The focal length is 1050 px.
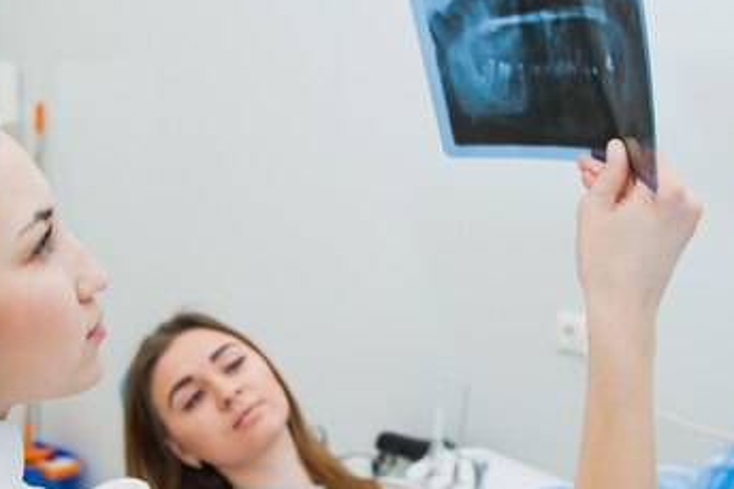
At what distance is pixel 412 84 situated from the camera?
225 centimetres

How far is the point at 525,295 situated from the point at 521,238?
0.11 metres

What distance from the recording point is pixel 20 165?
931mm

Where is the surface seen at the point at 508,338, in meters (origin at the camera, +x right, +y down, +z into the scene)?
(0.29, 0.19, 2.13)

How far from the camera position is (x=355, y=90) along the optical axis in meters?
2.39

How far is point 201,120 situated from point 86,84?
66cm

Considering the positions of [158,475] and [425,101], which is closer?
[158,475]

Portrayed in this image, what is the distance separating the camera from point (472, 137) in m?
1.29

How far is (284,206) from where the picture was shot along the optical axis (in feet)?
8.57

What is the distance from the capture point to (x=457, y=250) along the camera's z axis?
220 centimetres

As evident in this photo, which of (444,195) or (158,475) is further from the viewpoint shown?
(444,195)

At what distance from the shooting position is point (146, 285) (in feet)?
10.3

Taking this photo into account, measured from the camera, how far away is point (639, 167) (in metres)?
0.97

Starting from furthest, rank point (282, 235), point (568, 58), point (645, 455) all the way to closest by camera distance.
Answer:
point (282, 235) → point (568, 58) → point (645, 455)

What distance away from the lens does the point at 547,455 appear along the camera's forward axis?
2074mm

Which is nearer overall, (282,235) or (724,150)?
(724,150)

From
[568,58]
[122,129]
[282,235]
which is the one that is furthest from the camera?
[122,129]

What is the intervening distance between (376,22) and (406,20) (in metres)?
0.09

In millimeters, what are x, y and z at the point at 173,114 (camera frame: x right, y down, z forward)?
(-543, -366, 2957)

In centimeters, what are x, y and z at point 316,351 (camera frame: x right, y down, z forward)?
(-12, 26, 258)

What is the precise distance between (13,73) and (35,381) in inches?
114

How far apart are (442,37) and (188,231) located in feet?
5.96

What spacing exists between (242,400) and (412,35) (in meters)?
0.92
